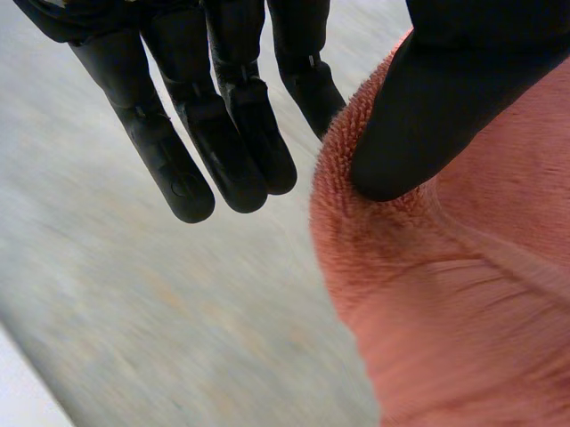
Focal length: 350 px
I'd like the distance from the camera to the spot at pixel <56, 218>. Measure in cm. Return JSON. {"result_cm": 59.7}
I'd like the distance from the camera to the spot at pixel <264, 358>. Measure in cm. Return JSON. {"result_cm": 52.0}
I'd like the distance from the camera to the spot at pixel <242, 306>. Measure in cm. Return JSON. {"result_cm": 54.2}
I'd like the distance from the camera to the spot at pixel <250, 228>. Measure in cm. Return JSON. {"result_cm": 57.6}
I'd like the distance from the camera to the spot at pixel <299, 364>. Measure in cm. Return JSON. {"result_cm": 51.5}
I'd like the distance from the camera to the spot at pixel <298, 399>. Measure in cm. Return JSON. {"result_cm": 50.3}
